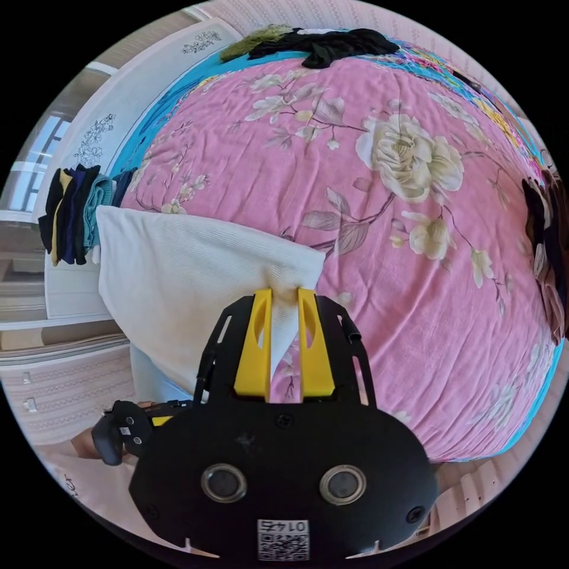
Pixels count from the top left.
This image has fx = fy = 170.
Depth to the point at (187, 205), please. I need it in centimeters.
About 27 cm.
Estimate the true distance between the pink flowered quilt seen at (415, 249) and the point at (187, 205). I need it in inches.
About 15 in.
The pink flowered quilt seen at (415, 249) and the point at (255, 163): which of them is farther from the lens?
The point at (255, 163).
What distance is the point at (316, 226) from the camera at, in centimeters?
About 21 cm.
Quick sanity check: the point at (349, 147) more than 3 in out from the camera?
Yes.
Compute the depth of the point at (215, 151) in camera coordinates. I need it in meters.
About 0.26 m.
